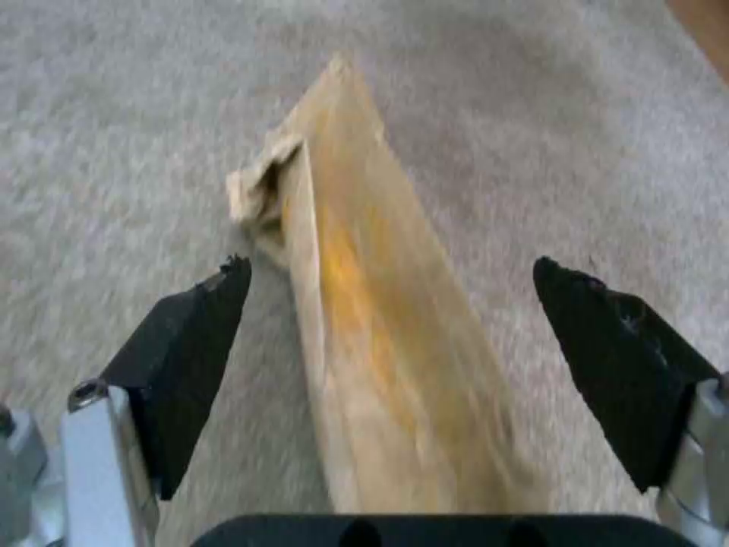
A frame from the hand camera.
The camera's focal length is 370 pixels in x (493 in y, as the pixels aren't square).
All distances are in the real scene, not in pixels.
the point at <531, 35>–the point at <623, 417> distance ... 0.36m.
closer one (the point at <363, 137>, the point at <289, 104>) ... The point at <363, 137>.
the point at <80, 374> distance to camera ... 0.13m.
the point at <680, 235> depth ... 0.29m.
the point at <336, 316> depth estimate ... 0.12m.
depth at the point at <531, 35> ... 0.37m.
